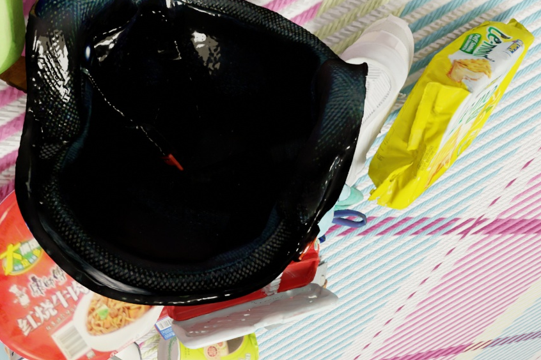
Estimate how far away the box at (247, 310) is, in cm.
70.2
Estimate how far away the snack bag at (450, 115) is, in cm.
64.0
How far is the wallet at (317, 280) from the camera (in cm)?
91.9
